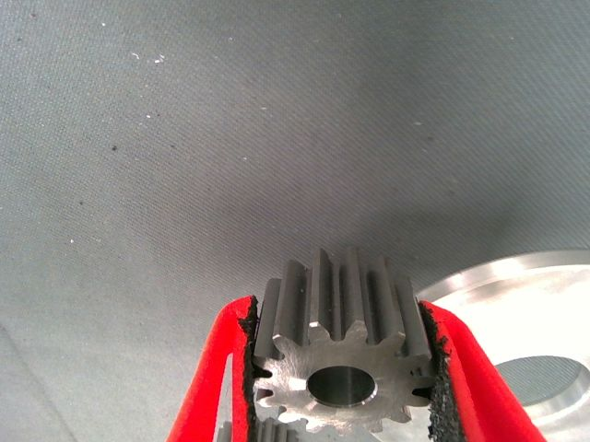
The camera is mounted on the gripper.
Q1. From the viewpoint of this shot, is the spot at (x=25, y=271) under 10 cm away?
A1. no

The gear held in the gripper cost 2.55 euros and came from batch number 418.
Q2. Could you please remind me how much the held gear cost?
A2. 2.55 euros.

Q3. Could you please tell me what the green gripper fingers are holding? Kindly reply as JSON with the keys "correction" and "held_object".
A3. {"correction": "The gripper fingers are red, not green.", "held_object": "a toothed gear with a hole through its centre"}

Q4. Give an estimate of the distance between the silvery planetary gear at (x=343, y=355) and the spot at (x=561, y=145).
A4. 8.0 cm

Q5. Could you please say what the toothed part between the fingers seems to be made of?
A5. It seems to be made of metal, probably steel.

Q6. closer one? the spot at (x=390, y=354) / the spot at (x=286, y=232)
A6. the spot at (x=390, y=354)

Q7. Give me the depth of the silvery planetary gear at (x=343, y=355).
A7. 7.5 cm

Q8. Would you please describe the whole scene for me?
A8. A gripper is holding a grey gear above a dark, finely textured surface dotted with small specks. At the lower right lies a shiny, flat, rounded piece with an opening in it, only partly in view.

